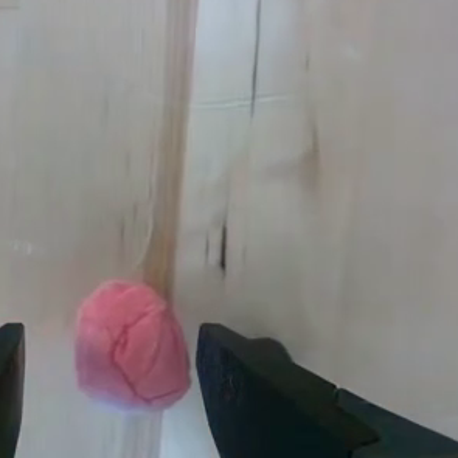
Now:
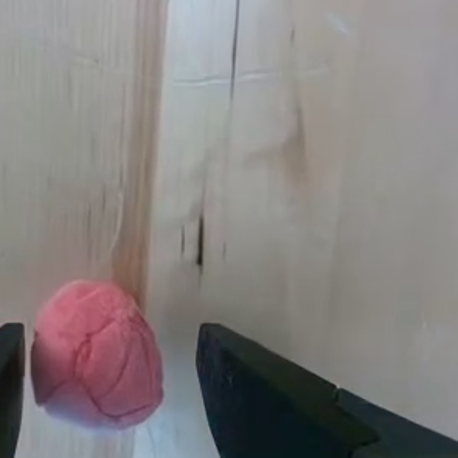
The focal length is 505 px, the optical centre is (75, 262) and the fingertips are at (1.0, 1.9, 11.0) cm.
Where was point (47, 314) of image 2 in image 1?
[87, 309]
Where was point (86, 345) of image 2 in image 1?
[123, 336]
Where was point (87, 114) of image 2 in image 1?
[122, 134]
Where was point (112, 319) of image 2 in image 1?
[145, 314]
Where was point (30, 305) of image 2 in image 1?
[69, 301]
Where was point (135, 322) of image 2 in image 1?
[165, 317]
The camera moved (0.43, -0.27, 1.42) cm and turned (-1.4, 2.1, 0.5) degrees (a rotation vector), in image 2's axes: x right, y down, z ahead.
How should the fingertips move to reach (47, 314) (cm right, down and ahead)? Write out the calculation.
Same point in image 1: (87, 309)
Lens distortion: small
With the camera's turn undone = (87, 309) rotated by (1.4, -2.1, -0.5) degrees = (69, 297)
Shift in x = 69 - 47 = 22 px
Pixels from centre = 69 - 75 = -6 px
Depth = (focal length * move right - pixels from centre * move ahead) / shift = (505 * 0.43 - (-6) * 1.42) / 22 = (217.15 - (-8.52)) / 22 = 225.67 / 22 = 10.3 cm
Right of the camera = (x - centre x) * depth / focal length = (47 - 75) * 10.3 / 505 = -0.6 cm
Down from the camera = (y - centre y) * depth / focal length = (314 - 262) * 10.3 / 505 = 1.1 cm
Offset = (right, down, depth) - fingertips = (-0.6, 1.1, 10.3) - (1.0, 1.9, 11.0) = (-1.6, -0.8, -0.7) cm
Would closing now pinch that exact spot? maybe
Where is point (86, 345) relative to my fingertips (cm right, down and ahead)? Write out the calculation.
Same point in image 1: (123, 336)
Lens distortion: small
With the camera's turn undone = (123, 336) rotated by (1.4, -2.1, -0.5) degrees = (105, 323)
Shift in y = 323 - 345 = -22 px
Pixels from centre = 323 - 262 = 61 px
Depth = (focal length * move down - pixels from centre * move ahead) / shift = (505 * (-0.27) - 61 * 1.42) / (-22) = (-136.35 - 86.62) / (-22) = -222.97 / (-22) = 10.1 cm
Right of the camera = (x - centre x) * depth / focal length = (86 - 75) * 10.1 / 505 = 0.2 cm
Down from the camera = (y - centre y) * depth / focal length = (345 - 262) * 10.1 / 505 = 1.7 cm
Offset = (right, down, depth) - fingertips = (0.2, 1.7, 10.1) - (1.0, 1.9, 11.0) = (-0.8, -0.2, -0.9) cm
Would closing now pinch that exact spot? yes
